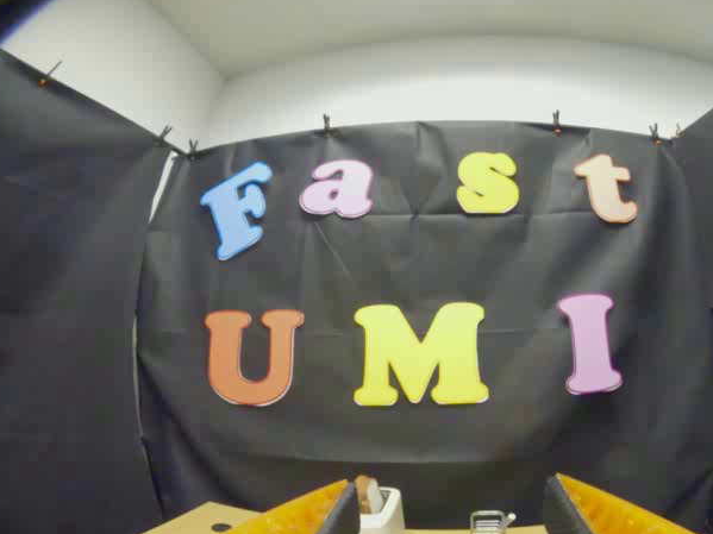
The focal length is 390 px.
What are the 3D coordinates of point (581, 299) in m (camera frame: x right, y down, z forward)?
(0.583, 0.081, 0.898)

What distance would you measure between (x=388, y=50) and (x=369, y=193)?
1201 millimetres

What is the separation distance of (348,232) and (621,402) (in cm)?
94.8

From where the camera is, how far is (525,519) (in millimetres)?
709

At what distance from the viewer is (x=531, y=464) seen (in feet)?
2.51

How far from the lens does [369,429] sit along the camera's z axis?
0.90 m

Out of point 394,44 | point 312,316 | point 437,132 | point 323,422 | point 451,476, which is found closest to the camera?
point 451,476

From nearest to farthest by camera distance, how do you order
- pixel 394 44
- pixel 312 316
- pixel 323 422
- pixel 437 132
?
pixel 323 422 < pixel 312 316 < pixel 437 132 < pixel 394 44

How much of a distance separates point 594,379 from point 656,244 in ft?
1.69

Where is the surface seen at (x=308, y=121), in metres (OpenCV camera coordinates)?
(-0.222, -0.681, 1.495)

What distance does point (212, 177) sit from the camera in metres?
1.43

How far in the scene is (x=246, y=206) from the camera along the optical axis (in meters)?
1.32

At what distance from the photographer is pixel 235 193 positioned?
4.479 ft

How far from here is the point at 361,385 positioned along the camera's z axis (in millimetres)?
961

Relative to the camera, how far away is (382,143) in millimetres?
1292

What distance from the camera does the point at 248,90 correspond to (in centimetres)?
196.1

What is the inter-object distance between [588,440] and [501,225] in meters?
0.73

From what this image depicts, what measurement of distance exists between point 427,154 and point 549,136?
16.90 inches

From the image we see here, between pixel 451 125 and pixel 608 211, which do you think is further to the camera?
pixel 451 125

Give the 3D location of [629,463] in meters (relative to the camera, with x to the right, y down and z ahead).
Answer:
(0.686, 0.568, 0.698)

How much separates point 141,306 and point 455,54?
1831mm

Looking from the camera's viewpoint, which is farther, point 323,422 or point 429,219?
point 429,219
